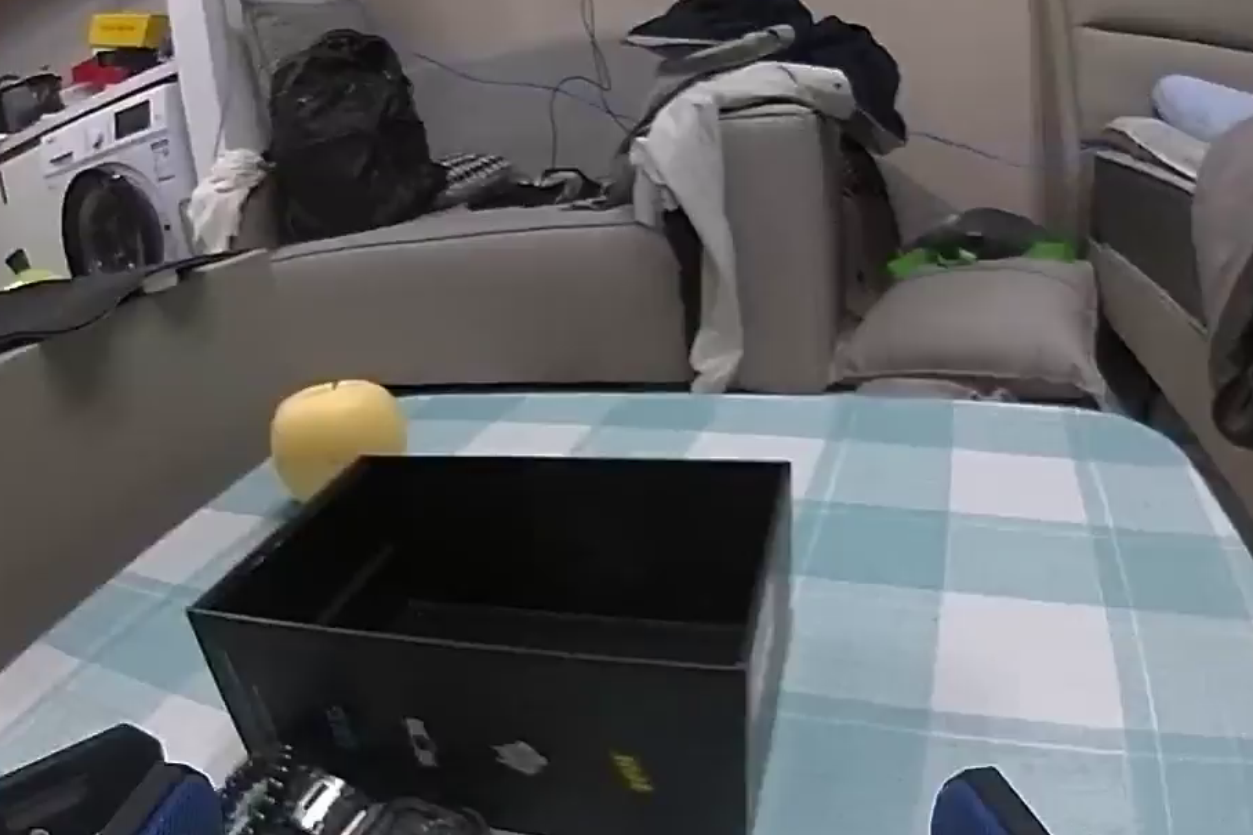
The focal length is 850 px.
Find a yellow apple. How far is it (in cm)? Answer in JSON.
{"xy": [330, 424], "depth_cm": 42.7}
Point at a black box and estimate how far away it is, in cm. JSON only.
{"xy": [537, 587], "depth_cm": 34.5}
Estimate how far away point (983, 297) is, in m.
1.35
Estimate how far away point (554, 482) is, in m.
0.32
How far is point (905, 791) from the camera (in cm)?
24.2
